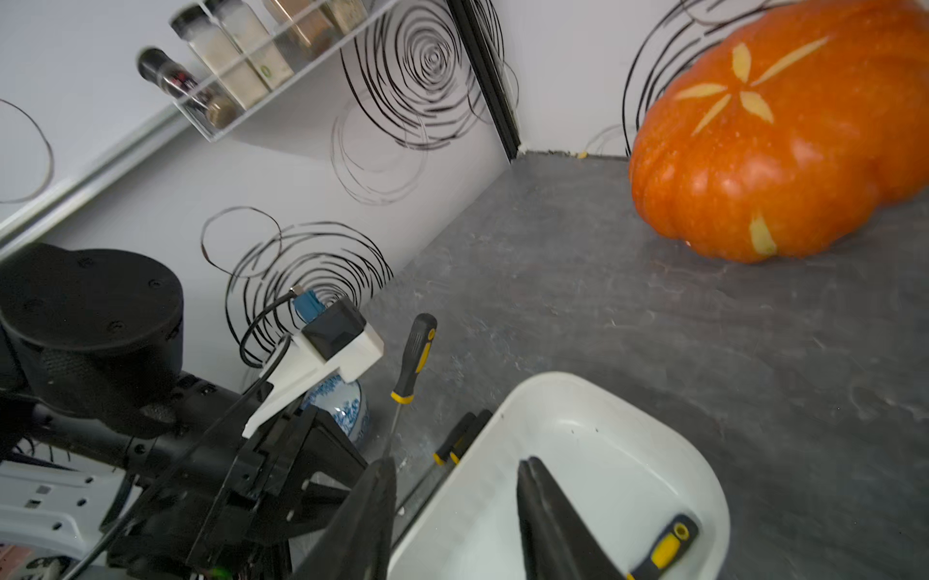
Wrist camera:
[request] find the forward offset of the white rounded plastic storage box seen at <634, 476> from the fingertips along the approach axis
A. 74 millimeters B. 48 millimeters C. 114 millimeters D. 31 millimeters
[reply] C
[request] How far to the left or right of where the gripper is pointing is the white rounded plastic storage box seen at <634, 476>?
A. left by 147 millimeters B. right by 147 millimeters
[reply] B
